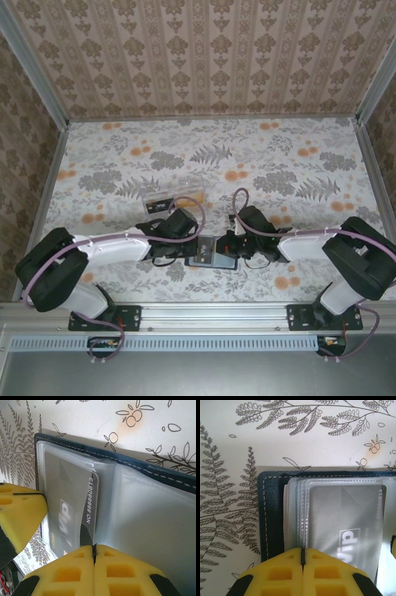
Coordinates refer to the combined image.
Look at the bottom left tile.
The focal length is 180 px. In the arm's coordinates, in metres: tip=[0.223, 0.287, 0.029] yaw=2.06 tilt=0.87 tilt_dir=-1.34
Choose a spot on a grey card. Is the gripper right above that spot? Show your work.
Grey card: pixel (65, 500)
Spot straight below the gripper: (113, 544)
Error right in the image ≈ -0.036 m
Error up in the image ≈ 0.020 m
Image right, in the arm's axes = (cos(yaw), sin(yaw)) = (cos(2.06), sin(2.06)) = (-0.470, 0.883)
Image up, in the arm's axes = (-sin(yaw), cos(yaw)) = (-0.883, -0.470)
Move = error right × image right + error up × image up = -0.036 × (-0.470, 0.883) + 0.020 × (-0.883, -0.470) = (-0.001, -0.041) m
New position = tip + move = (0.223, 0.287) + (-0.001, -0.041) = (0.222, 0.246) m
Distance to move = √((-0.001)² + (-0.041)²) = 0.041 m
Lined up (within 0.02 m)? 0.041 ≥ 0.02, so no
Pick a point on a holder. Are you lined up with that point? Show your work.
Holder: pixel (172, 476)
Spot straight below the gripper: (113, 544)
Error right in the image ≈ 0.030 m
Error up in the image ≈ 0.044 m
Image right, in the arm's axes = (cos(yaw), sin(yaw)) = (cos(2.06), sin(2.06)) = (-0.470, 0.883)
Image up, in the arm's axes = (-sin(yaw), cos(yaw)) = (-0.883, -0.470)
Move = error right × image right + error up × image up = 0.030 × (-0.470, 0.883) + 0.044 × (-0.883, -0.470) = (-0.053, 0.006) m
New position = tip + move = (0.223, 0.287) + (-0.053, 0.006) = (0.170, 0.293) m
Distance to move = √((-0.053)² + 0.006²) = 0.053 m
Lined up (within 0.02 m)? 0.053 ≥ 0.02, so no
